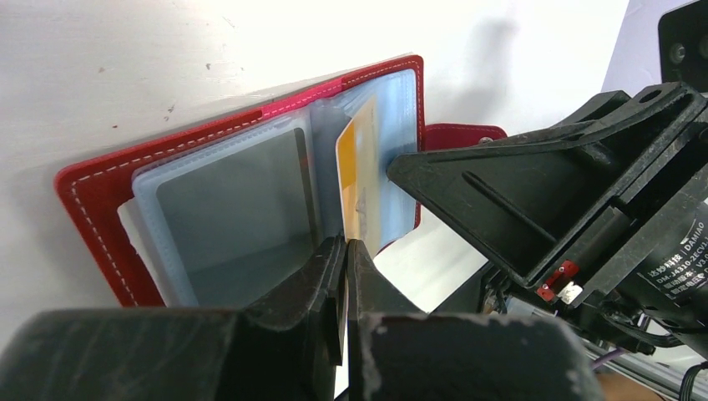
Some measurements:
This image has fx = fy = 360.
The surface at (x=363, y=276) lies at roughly 10 cm from the camera.
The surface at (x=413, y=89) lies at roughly 18 cm from the camera.
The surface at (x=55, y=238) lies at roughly 9 cm from the camera.
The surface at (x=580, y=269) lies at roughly 16 cm from the camera.
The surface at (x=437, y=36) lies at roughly 19 cm from the camera.
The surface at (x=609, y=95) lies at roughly 18 cm from the camera.
